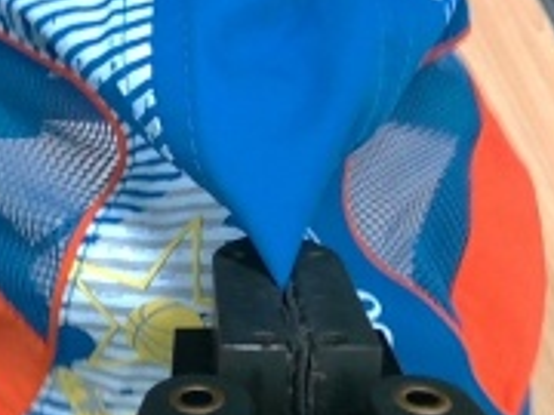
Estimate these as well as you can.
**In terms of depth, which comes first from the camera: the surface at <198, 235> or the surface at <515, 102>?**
It's the surface at <198, 235>.

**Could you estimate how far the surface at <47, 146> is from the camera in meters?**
Somewhere near 0.13 m.

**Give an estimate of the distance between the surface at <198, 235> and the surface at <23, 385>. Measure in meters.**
About 0.06 m, straight-line.

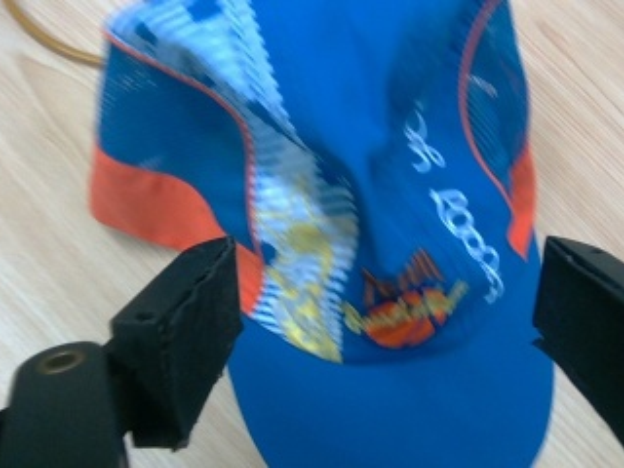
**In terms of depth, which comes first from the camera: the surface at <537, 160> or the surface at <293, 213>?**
It's the surface at <293, 213>.

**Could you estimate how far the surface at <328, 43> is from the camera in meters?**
Somewhere near 0.13 m.

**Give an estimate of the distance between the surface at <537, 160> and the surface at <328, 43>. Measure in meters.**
About 0.15 m, straight-line.

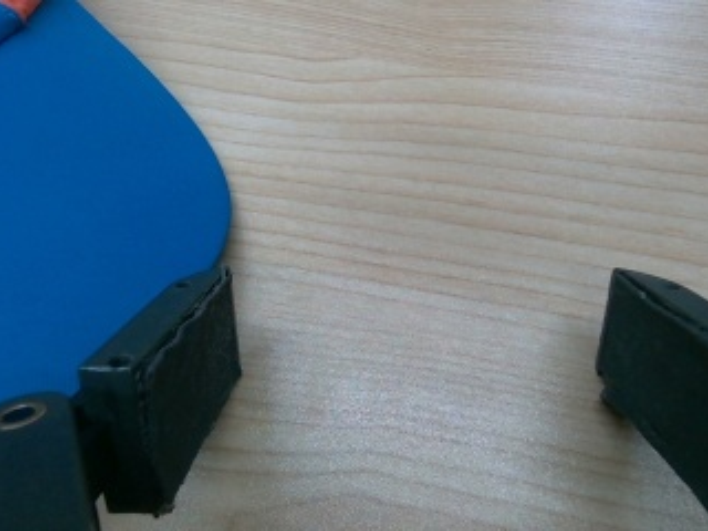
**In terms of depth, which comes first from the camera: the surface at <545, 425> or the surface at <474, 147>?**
It's the surface at <545, 425>.

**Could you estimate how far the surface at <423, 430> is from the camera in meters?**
Somewhere near 0.10 m.

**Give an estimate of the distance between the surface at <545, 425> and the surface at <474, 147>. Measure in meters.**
About 0.07 m, straight-line.

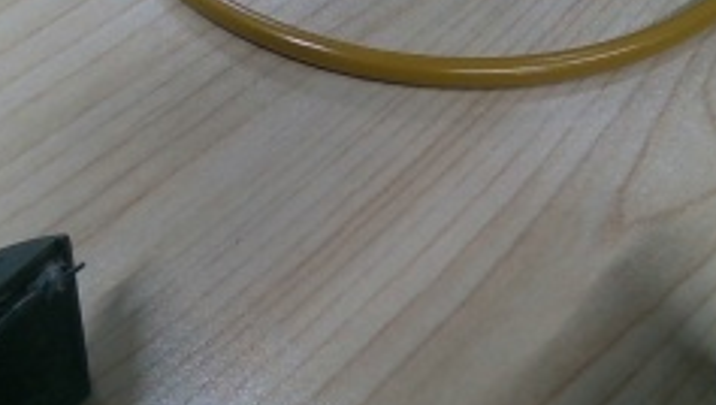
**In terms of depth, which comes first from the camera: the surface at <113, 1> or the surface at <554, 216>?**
It's the surface at <554, 216>.

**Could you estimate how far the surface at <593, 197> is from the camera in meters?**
Somewhere near 0.16 m.

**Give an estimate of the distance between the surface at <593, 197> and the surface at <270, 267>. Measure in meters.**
About 0.08 m, straight-line.

